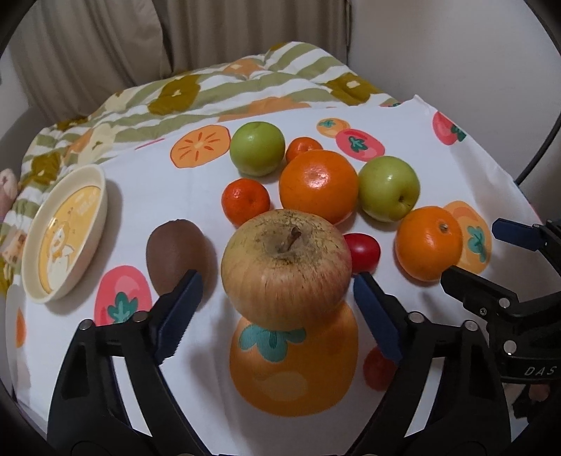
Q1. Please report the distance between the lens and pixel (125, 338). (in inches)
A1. 2.1in

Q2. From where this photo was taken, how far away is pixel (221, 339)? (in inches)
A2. 5.1in

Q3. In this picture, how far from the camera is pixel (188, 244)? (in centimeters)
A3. 14.0cm

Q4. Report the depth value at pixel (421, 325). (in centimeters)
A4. 6.1cm

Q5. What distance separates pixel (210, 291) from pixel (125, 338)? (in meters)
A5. 0.099m

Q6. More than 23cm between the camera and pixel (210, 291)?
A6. no

